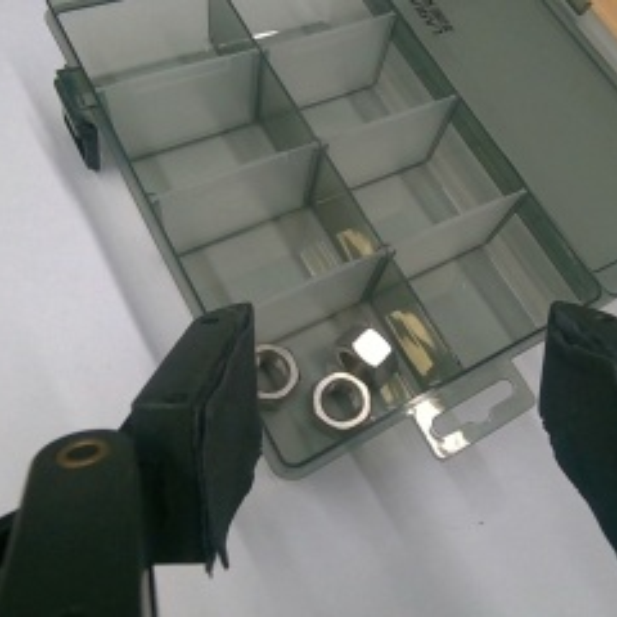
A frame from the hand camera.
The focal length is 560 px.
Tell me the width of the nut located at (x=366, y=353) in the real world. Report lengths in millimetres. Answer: about 24 mm
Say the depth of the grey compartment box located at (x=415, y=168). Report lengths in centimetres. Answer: about 25.9 cm
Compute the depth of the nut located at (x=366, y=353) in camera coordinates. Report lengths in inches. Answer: about 7.8 in
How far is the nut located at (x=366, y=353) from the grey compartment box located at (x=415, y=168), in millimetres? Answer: about 104 mm
